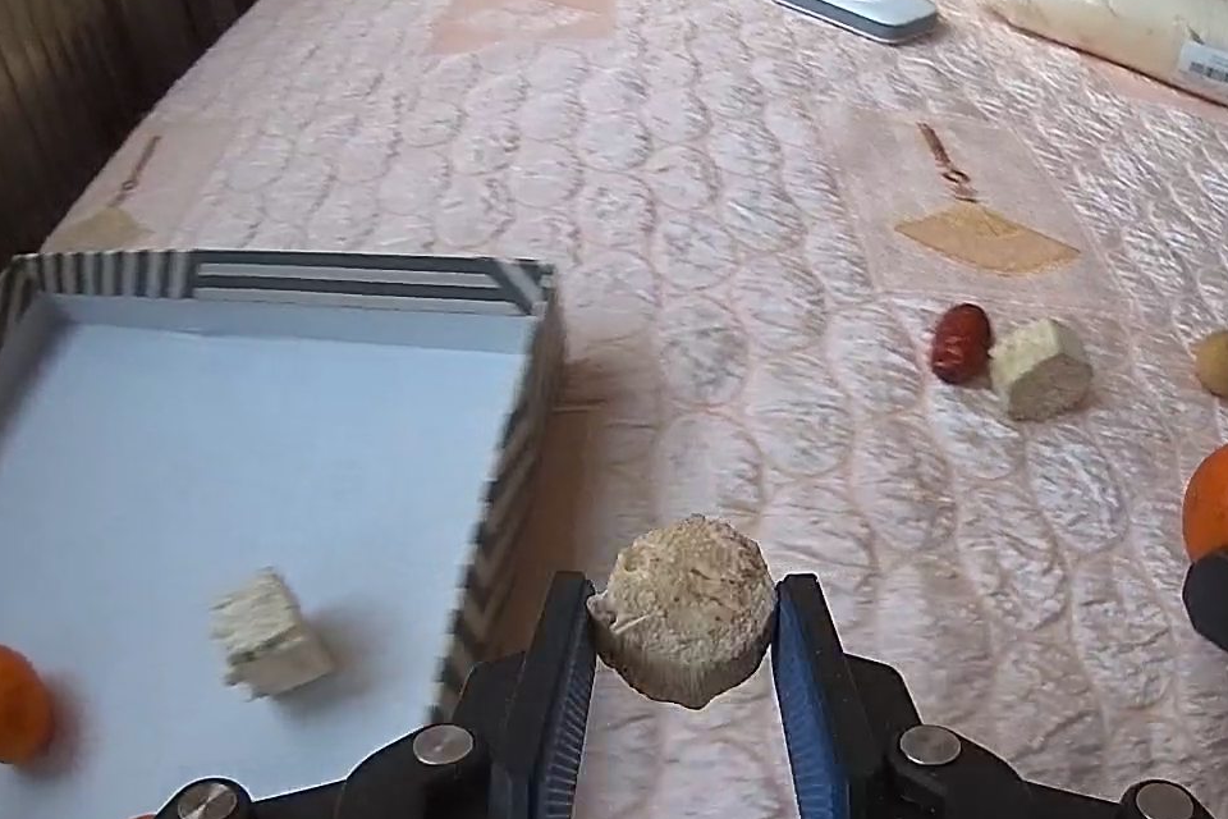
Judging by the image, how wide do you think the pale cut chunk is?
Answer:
Roughly 1.0 in.
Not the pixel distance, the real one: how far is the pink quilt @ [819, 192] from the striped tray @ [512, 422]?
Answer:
Roughly 6.9 in.
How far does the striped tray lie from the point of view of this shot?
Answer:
Roughly 7.0 in.
